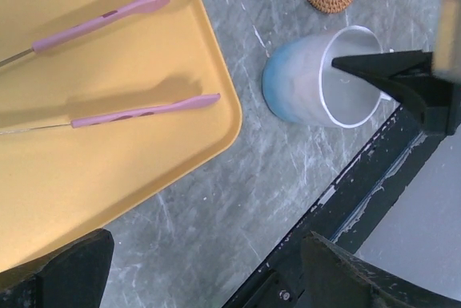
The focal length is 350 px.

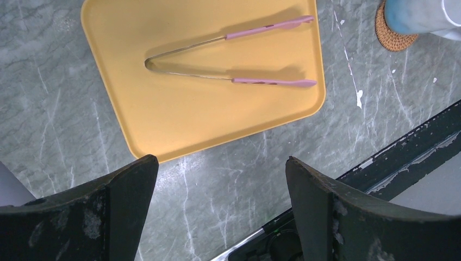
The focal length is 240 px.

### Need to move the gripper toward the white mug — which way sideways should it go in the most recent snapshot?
right

